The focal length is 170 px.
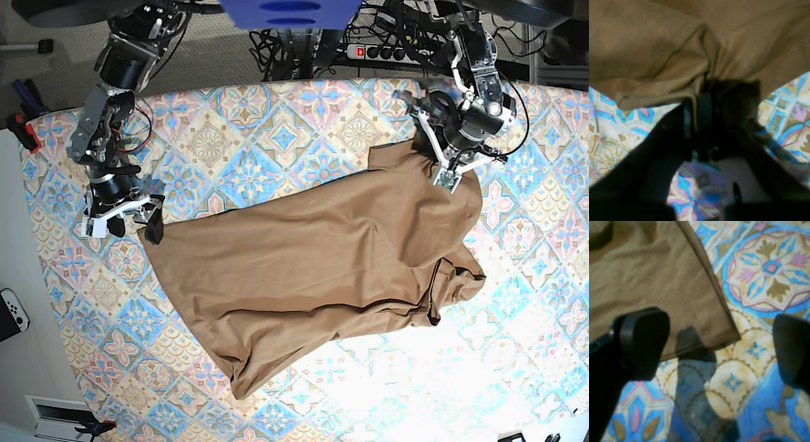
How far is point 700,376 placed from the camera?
123 millimetres

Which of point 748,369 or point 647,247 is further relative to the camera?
point 647,247

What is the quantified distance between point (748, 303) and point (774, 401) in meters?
0.07

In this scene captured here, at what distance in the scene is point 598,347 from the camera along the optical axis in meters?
0.07

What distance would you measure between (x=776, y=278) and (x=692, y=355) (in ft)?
0.29

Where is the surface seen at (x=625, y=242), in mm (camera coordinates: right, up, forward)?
(-87, 106, 209)

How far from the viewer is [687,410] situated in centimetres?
12.0

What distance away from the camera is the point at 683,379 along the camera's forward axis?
128mm

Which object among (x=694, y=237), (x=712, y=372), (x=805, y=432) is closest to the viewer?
(x=805, y=432)

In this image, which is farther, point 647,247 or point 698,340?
point 647,247

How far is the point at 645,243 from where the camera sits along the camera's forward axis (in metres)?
0.19

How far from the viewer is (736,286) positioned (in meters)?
0.13

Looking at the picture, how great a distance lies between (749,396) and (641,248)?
0.613 ft

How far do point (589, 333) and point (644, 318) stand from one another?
0.10 metres

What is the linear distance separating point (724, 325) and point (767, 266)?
0.193ft

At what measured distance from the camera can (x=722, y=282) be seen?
140mm

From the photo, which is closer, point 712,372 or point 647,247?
point 712,372

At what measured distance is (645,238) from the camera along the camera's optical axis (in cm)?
19.7

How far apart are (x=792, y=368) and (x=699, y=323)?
80 mm

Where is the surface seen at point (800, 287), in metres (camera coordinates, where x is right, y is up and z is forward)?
(0.072, 0.032, 0.114)

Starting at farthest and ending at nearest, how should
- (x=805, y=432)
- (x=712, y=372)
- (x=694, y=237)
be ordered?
(x=694, y=237) → (x=712, y=372) → (x=805, y=432)

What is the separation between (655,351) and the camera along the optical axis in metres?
0.09

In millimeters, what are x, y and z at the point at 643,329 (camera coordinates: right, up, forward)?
(-25, 1, 79)
